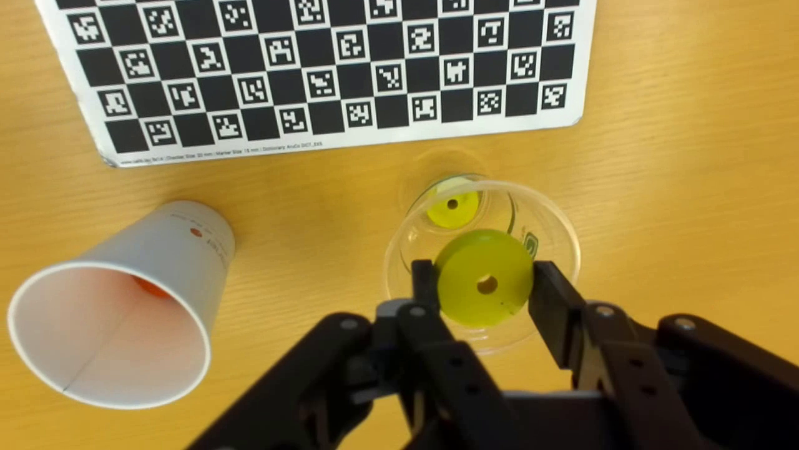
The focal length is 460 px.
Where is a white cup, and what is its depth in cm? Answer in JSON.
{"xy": [187, 263], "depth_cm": 23.7}
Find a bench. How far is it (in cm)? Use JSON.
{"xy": [311, 250], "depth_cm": 32.7}
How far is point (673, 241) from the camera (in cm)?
34.5
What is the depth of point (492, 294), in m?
0.17
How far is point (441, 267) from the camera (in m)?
0.17
